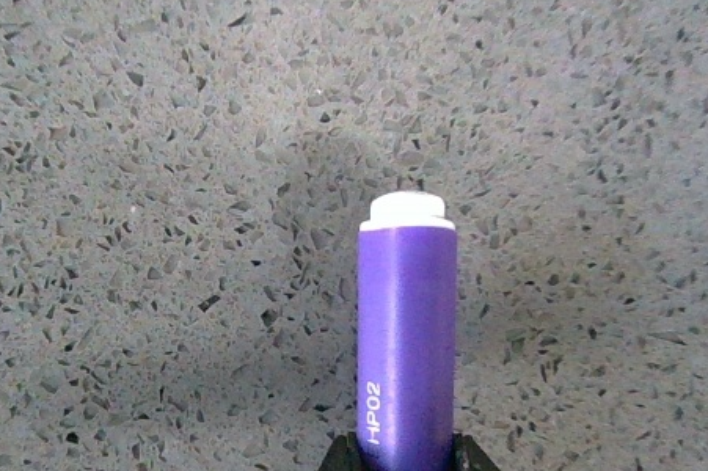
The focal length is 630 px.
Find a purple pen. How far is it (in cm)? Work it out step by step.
Pixel: (405, 237)
Edges: (360, 444), (451, 444)
Span in the image = 451 - 360 = 91 px
True span: about 1.3 cm
Depth = focal length * true span / span in the image = 630 * 1.3 / 91 = 9.0 cm
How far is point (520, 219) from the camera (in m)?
0.119
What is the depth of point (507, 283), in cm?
11.9
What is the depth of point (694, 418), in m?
0.122
